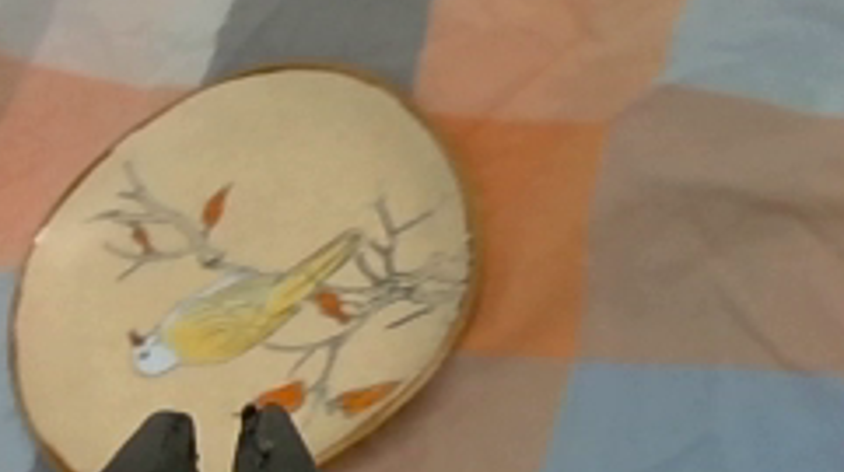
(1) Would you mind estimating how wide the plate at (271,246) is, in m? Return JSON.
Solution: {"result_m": 0.192}
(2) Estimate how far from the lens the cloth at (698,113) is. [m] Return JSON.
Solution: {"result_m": 0.483}
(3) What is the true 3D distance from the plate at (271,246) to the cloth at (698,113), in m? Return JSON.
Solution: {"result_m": 0.171}
